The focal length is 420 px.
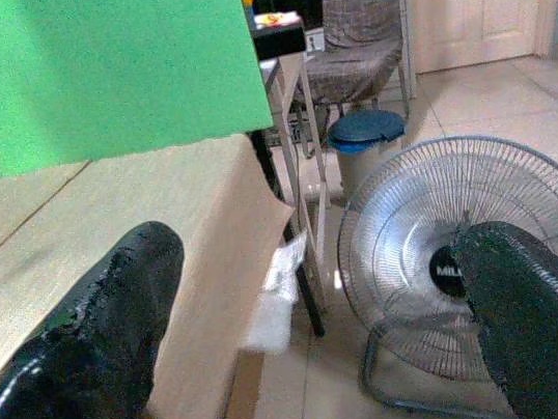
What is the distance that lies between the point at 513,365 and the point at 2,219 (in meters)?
0.520

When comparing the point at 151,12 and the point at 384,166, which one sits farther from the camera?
the point at 384,166

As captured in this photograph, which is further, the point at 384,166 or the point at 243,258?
the point at 384,166

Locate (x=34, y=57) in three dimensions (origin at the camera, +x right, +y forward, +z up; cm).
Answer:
(-27.7, 47.7, 17.2)

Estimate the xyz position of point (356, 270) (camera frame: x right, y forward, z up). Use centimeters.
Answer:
(14.6, 79.5, -11.4)

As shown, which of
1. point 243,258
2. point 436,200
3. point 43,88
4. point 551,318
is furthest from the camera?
point 436,200

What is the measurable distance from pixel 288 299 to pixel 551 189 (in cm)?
46.3

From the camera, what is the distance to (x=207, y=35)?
43.1 centimetres

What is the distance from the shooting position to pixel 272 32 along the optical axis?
77.0cm

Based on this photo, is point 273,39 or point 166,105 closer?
point 166,105

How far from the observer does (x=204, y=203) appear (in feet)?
1.224

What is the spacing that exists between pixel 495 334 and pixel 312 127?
1263 millimetres

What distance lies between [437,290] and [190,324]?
520 mm

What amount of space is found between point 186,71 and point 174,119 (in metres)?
0.061

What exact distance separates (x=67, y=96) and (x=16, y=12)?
9.7 cm

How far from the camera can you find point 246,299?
39.7 cm

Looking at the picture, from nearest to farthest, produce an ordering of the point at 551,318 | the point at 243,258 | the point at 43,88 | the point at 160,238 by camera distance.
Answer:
the point at 551,318, the point at 160,238, the point at 243,258, the point at 43,88

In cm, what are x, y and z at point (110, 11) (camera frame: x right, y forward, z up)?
(-17.5, 43.4, 20.5)

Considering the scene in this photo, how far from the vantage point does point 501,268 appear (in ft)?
0.261

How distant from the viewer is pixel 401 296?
2.455 feet

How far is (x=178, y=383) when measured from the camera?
285mm

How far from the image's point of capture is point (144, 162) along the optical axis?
49.1cm

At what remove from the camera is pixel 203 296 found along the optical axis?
325 millimetres
